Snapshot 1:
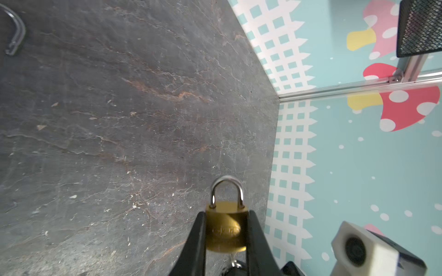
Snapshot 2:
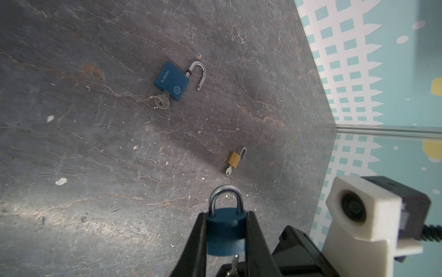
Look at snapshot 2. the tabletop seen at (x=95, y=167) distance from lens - 17cm.
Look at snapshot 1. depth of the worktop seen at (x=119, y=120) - 21cm.
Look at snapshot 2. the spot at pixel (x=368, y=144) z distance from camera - 69cm.
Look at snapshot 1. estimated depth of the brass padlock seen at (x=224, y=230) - 8cm.
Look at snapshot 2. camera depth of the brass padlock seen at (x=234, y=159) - 30cm.
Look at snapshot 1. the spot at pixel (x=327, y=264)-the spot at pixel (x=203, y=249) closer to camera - The spot at pixel (x=203, y=249).
